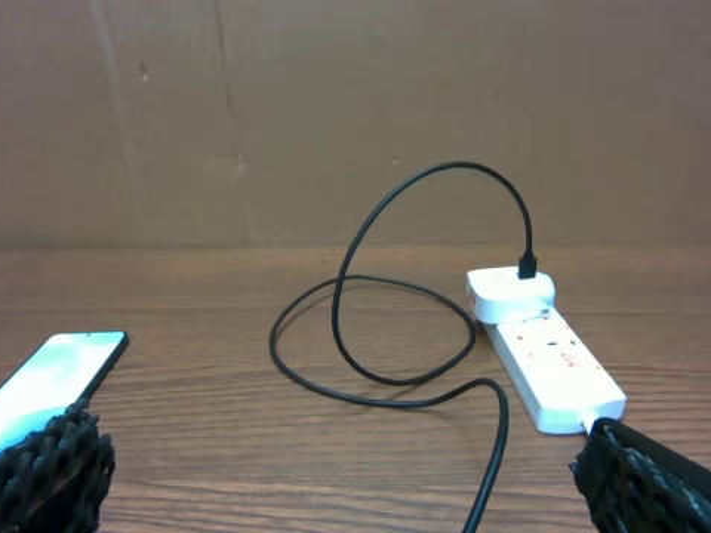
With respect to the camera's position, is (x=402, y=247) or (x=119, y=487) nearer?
(x=119, y=487)

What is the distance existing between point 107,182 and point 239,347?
0.341m

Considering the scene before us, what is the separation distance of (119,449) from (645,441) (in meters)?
0.346

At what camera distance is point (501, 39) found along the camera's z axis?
1.708 ft

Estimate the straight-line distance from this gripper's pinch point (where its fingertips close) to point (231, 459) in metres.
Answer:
0.259

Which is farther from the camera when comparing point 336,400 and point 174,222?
point 174,222

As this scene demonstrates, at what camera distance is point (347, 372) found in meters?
0.400

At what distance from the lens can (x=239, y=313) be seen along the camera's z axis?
494mm

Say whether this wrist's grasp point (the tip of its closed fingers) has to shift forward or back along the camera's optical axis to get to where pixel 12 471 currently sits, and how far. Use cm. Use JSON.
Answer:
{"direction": "back", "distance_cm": 2.6}

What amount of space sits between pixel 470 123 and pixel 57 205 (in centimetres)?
55.2

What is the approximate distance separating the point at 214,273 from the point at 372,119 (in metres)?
0.264

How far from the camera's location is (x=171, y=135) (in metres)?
0.591

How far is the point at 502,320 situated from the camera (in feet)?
1.329

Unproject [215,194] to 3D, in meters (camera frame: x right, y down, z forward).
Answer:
(-0.181, -0.093, 0.622)

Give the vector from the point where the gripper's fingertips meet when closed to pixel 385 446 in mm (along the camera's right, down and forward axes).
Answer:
(21, 87, 231)

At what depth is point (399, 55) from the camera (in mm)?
535

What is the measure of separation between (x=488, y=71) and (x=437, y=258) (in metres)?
0.220

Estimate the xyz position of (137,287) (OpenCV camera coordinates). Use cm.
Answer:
(-25.5, 2.5, 55.8)

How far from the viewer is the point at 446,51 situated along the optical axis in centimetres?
52.9

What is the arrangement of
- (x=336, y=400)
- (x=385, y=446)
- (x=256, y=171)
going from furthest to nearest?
(x=256, y=171) > (x=336, y=400) > (x=385, y=446)

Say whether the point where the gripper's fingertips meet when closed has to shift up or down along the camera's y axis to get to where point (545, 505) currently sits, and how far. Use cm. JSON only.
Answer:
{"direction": "down", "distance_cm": 10.5}

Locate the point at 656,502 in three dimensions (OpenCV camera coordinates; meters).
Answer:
(0.047, 0.037, 0.074)

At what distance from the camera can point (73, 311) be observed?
20.24 inches

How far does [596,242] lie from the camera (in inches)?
24.17

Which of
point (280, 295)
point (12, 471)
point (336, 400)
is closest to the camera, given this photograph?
point (12, 471)

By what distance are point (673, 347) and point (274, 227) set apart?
0.458 m
